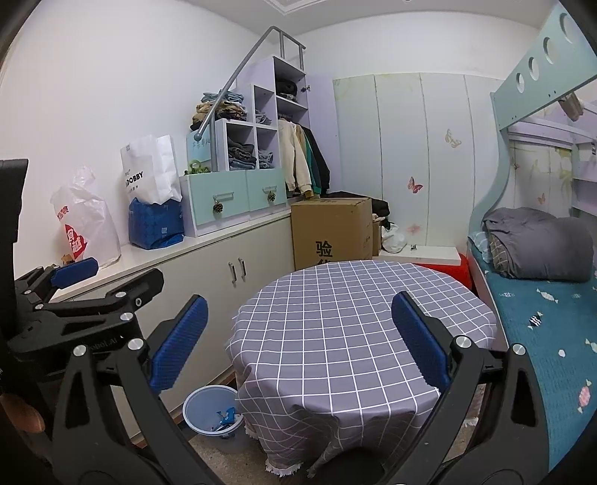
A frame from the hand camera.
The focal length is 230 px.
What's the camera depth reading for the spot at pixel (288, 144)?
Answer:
I'd say 152.0 centimeters.
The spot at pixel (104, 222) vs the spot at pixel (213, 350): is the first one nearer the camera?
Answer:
Yes.
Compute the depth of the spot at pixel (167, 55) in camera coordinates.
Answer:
Its depth is about 96.7 centimeters.
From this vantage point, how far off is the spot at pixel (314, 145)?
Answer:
171.9 centimeters from the camera.
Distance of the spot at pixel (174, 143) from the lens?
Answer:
It's about 117.3 centimeters away.
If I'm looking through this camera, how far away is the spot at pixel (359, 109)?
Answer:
The camera is 170.0 centimeters from the spot at pixel (359, 109).
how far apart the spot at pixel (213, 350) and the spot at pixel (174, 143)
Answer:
118.0 centimeters or so.
